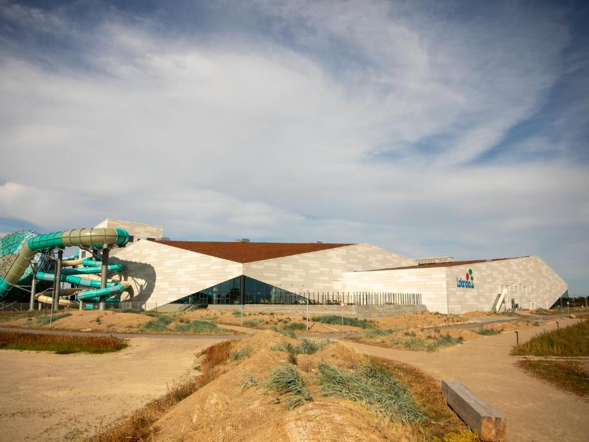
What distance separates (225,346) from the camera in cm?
1955

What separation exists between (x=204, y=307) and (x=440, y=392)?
152ft

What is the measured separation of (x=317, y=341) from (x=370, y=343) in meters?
7.78

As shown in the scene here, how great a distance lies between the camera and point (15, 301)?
68706 mm

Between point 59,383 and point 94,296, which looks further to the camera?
point 94,296

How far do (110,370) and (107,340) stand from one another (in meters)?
7.58

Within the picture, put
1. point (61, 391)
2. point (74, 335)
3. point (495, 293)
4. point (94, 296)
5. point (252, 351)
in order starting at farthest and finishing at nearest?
point (495, 293) → point (94, 296) → point (74, 335) → point (252, 351) → point (61, 391)

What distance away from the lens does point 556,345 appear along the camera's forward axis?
19.4 metres

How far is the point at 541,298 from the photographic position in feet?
261

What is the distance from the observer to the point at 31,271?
64685 millimetres

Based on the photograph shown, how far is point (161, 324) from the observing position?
3225 centimetres

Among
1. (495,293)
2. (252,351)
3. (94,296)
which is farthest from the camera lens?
(495,293)

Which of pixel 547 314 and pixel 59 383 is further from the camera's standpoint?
pixel 547 314

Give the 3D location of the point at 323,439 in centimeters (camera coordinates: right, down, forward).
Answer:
(37, 280, 523)

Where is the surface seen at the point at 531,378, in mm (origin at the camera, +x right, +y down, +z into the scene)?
(7808, 5206, 13610)

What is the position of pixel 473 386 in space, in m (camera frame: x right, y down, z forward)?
(5.43, 5.02, 12.50)

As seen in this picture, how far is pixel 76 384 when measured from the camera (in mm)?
13109

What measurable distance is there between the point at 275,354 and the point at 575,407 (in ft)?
25.6

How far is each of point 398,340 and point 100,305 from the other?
44.5 metres

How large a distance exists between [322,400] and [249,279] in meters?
47.3

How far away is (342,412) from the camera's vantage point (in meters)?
6.16

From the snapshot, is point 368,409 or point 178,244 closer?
point 368,409

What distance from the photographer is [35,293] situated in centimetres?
6716
